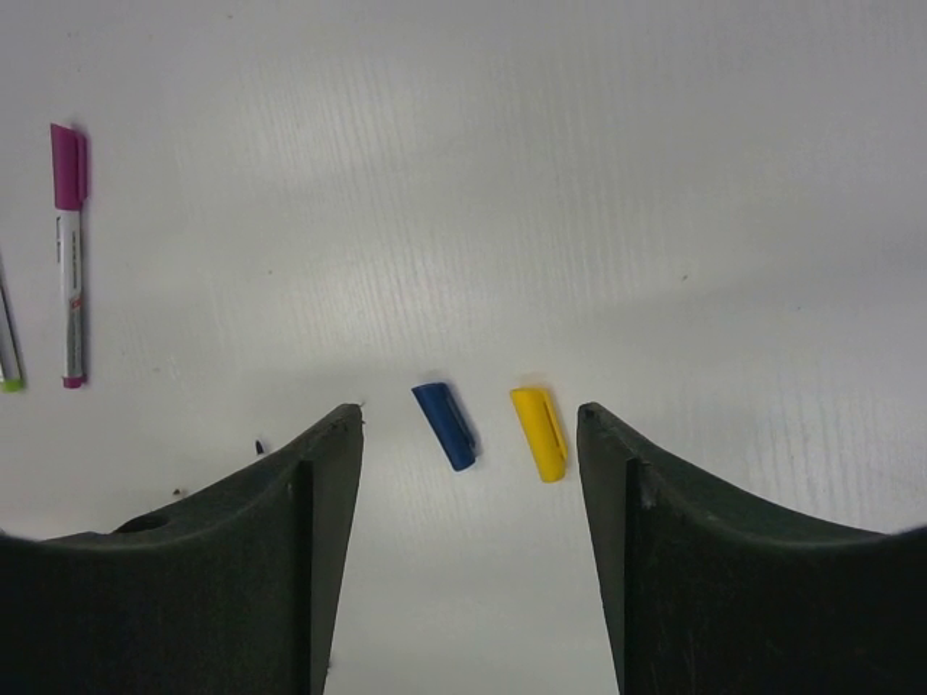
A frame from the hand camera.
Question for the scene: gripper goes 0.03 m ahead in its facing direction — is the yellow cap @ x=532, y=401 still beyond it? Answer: yes
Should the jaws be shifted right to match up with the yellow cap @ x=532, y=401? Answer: yes
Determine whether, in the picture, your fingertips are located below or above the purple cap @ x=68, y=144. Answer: below
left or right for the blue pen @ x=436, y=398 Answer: left
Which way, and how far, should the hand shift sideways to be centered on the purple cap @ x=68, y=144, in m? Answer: 0.203 m left
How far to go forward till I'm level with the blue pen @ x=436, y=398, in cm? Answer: ~5.9 cm
